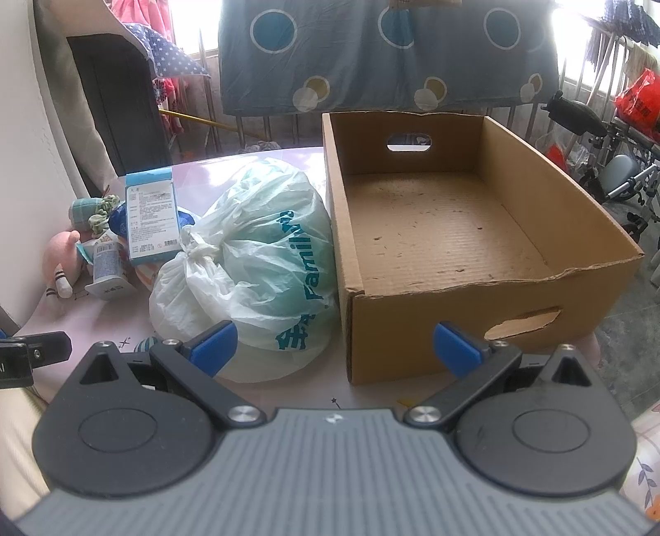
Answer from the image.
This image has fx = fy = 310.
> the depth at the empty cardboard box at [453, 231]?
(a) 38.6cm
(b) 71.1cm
a
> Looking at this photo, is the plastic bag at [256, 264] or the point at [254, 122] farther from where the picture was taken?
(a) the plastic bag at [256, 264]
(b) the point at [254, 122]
b
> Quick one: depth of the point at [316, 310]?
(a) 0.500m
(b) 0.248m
b
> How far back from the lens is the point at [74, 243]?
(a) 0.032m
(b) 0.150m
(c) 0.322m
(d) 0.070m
c
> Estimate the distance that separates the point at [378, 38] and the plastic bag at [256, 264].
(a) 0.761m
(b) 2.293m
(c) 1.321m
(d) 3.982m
c
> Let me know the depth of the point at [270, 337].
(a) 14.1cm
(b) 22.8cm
b
